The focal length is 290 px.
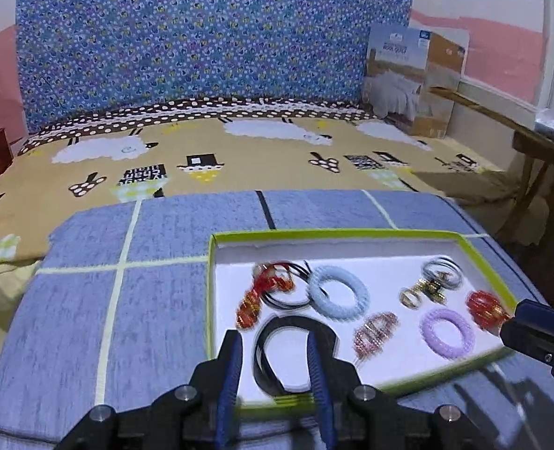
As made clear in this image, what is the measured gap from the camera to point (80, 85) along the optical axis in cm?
93.5

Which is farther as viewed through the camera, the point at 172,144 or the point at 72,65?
the point at 72,65

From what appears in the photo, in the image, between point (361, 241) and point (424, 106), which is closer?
point (361, 241)

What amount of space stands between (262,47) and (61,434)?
1406 mm

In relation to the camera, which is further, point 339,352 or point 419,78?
point 419,78

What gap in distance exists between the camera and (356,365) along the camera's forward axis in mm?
179

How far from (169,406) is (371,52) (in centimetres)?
158.5

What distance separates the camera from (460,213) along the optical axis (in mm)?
406

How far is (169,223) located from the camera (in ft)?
1.005

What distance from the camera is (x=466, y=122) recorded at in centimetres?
115.4

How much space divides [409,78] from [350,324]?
125.3cm

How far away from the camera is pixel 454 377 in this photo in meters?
0.170

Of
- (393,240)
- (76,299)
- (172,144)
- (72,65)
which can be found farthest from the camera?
(72,65)

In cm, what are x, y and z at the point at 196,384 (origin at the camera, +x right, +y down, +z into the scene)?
(-2.5, 4.9, 7.7)

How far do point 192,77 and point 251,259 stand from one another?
116.7 centimetres

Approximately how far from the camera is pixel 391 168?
2.404 ft

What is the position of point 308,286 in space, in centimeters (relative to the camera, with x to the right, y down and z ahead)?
(2.6, 5.0, 23.0)

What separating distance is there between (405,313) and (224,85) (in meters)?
1.256

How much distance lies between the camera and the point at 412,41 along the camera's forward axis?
98.0 centimetres

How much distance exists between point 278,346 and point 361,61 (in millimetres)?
1542

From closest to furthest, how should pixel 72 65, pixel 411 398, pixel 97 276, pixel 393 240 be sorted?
pixel 411 398 < pixel 97 276 < pixel 393 240 < pixel 72 65

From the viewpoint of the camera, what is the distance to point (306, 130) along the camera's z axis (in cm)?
96.3

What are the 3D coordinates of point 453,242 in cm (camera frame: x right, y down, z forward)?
(20.8, 1.4, 29.5)
